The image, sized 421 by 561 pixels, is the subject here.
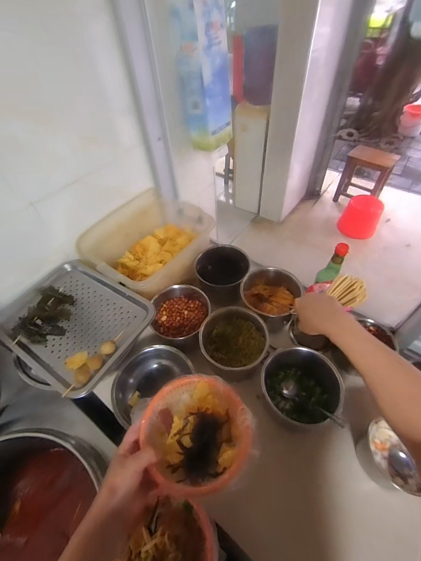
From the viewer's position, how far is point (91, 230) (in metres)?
0.788

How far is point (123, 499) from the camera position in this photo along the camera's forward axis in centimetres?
36.4

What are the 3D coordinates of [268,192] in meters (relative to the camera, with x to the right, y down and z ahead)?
(0.487, -0.745, 2.214)

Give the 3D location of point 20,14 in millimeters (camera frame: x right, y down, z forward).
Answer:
(-367, -513, 505)

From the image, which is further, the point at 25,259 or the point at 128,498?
the point at 25,259

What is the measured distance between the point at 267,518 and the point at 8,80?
101.9 cm

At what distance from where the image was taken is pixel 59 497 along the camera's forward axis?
0.779 m

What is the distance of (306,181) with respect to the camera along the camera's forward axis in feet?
8.012

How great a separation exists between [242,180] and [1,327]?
6.873ft

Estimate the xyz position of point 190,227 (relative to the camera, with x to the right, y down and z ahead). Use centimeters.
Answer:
(-7.1, -18.7, 92.9)

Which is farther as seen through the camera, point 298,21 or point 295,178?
point 295,178

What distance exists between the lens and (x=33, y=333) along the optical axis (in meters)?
0.620

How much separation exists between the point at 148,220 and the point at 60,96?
41.3 centimetres

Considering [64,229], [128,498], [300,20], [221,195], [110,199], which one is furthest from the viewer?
[221,195]

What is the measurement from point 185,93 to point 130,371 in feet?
2.785

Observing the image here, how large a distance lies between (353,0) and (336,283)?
2.205 meters

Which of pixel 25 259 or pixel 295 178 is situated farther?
pixel 295 178

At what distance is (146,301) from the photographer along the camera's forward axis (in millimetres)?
649

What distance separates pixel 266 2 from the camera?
188.2cm

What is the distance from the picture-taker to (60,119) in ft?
1.946

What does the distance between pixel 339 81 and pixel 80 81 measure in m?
2.053

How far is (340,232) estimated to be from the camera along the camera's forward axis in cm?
227.1

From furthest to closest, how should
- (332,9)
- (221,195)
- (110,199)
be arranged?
(221,195)
(332,9)
(110,199)
